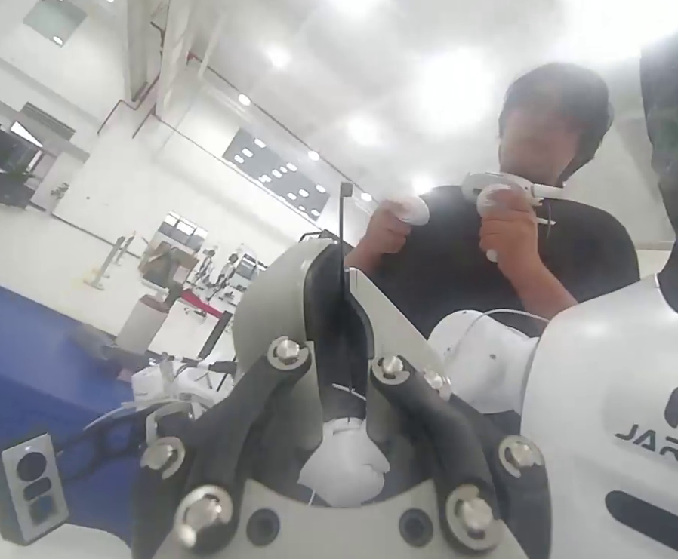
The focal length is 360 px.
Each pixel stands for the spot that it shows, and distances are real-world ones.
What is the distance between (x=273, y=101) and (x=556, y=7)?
4.793m

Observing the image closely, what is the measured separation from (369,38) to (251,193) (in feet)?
12.452

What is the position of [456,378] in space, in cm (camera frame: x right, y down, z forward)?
(14.2, 12.0, 43.5)

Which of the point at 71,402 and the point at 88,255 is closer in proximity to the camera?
the point at 71,402

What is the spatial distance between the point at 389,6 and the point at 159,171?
5.055m

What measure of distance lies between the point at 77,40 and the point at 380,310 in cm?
832.5

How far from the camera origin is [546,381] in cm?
31.3

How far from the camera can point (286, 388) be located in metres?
0.088

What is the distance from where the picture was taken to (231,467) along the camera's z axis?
67 mm

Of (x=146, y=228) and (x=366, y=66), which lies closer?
(x=366, y=66)

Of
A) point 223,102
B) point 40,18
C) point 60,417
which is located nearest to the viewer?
point 60,417

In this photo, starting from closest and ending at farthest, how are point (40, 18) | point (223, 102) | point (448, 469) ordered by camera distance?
point (448, 469) → point (40, 18) → point (223, 102)

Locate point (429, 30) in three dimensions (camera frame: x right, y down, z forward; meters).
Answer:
(1.193, -3.302, 4.646)

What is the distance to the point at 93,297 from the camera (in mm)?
5754

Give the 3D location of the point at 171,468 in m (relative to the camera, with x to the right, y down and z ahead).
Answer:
(-0.032, 0.037, 0.069)

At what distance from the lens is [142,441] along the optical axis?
30.0cm

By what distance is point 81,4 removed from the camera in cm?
542.6

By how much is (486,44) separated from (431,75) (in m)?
0.831

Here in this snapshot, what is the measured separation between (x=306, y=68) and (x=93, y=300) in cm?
512.4

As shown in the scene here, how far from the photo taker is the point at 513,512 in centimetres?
6.4

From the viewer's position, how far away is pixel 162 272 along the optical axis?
2959 millimetres

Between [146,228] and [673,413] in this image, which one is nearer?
[673,413]

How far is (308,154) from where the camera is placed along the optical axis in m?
7.369
